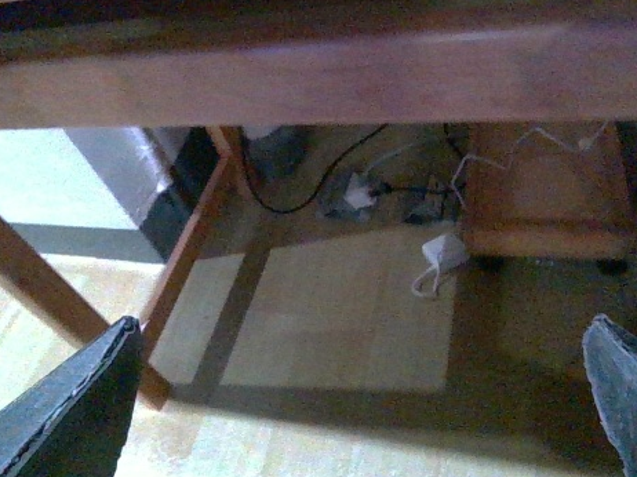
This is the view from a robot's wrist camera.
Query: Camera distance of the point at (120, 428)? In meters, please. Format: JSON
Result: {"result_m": 0.092}
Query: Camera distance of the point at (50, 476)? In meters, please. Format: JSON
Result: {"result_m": 0.073}
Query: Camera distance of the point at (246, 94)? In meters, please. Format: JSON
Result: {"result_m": 0.264}
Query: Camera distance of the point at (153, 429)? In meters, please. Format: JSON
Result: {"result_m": 0.971}
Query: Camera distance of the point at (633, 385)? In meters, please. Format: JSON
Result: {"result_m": 0.088}
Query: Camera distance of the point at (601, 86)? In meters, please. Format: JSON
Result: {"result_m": 0.209}
